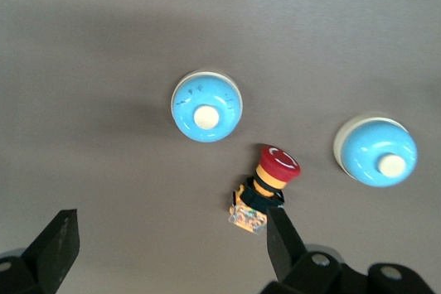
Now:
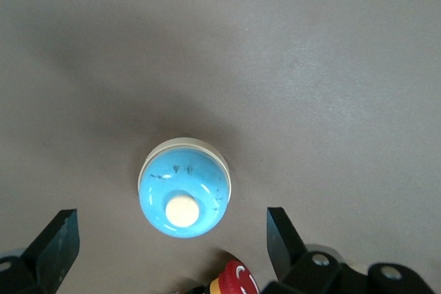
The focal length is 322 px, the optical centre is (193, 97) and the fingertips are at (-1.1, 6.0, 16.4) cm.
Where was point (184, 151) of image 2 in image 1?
[193, 79]
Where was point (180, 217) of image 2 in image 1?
[207, 122]
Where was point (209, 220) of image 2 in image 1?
[230, 118]
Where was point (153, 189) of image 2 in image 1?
[182, 112]
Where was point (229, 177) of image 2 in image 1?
[233, 84]
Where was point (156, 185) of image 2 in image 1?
[182, 109]
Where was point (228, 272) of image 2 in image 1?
[263, 154]
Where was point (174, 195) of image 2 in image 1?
[196, 109]
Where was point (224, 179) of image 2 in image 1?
[228, 85]
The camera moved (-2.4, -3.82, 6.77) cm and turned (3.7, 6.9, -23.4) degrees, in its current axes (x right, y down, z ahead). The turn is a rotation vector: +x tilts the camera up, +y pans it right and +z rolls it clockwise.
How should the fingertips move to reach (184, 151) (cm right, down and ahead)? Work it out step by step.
Same point in image 1: (193, 79)
Lens distortion: small
With the camera's turn undone = (193, 79) rotated by (-3.7, -6.9, 23.4) degrees = (158, 93)
Shift in y = 93 - 151 = -58 px
Pixels from centre = 93 - 97 = -4 px
Depth = (focal length · move down - pixels from centre · move ahead) / shift = (322 · (-3.82) - (-4) · 6.77) / (-58) = (-1230.04 - (-27.08)) / (-58) = -1202.96 / (-58) = 20.7 cm
Right of the camera = (x - centre x) · depth / focal length = (184 - 193) · 20.7 / 322 = -0.6 cm
Down from the camera = (y - centre y) · depth / focal length = (151 - 97) · 20.7 / 322 = 3.5 cm
Offset = (right, down, depth) - fingertips = (-0.6, 3.5, 20.7) - (-1.1, 6.0, 16.4) = (0.5, -2.5, 4.3) cm
Would closing now pinch that exact spot? no
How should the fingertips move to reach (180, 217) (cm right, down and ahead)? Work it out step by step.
Same point in image 1: (207, 122)
Lens distortion: small
With the camera's turn undone = (207, 122) rotated by (-3.7, -6.9, 23.4) degrees = (154, 138)
Shift in y = 138 - 217 = -79 px
Pixels from centre = 138 - 97 = 41 px
Depth = (focal length · move down - pixels from centre · move ahead) / shift = (322 · (-3.82) - 41 · 6.77) / (-79) = (-1230.04 - 277.57) / (-79) = -1507.61 / (-79) = 19.1 cm
Right of the camera = (x - centre x) · depth / focal length = (180 - 193) · 19.1 / 322 = -0.8 cm
Down from the camera = (y - centre y) · depth / focal length = (217 - 97) · 19.1 / 322 = 7.1 cm
Offset = (right, down, depth) - fingertips = (-0.8, 7.1, 19.1) - (-1.1, 6.0, 16.4) = (0.3, 1.1, 2.7) cm
Would closing now pinch that exact spot? no
